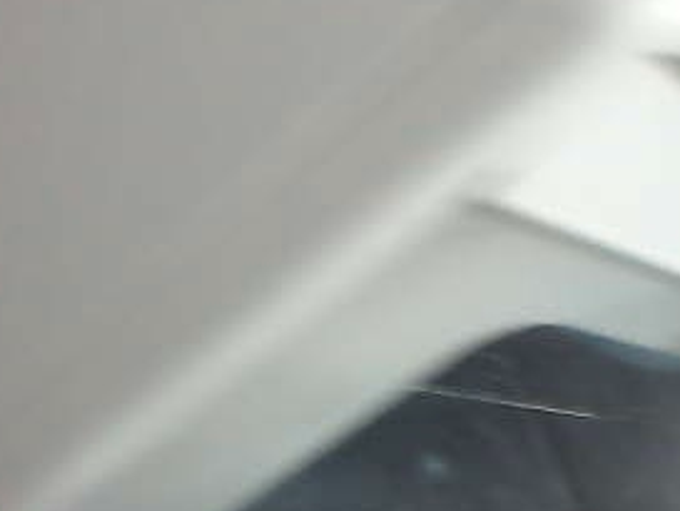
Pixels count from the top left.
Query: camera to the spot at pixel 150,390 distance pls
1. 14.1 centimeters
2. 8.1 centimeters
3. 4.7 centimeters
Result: 1. 14.1 centimeters
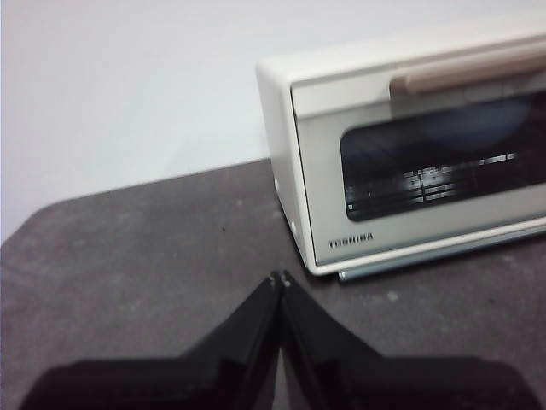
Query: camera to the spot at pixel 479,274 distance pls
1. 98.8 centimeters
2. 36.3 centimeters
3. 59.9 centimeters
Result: 2. 36.3 centimeters
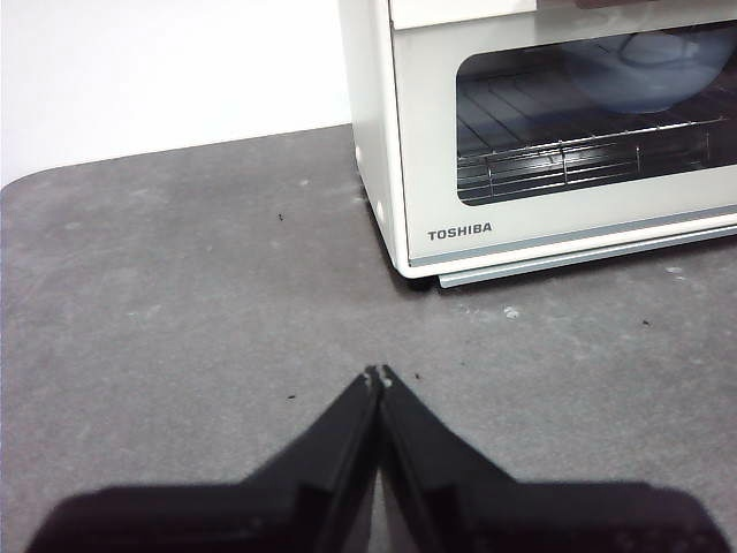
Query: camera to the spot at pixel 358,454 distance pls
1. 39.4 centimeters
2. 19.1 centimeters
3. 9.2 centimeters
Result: 3. 9.2 centimeters
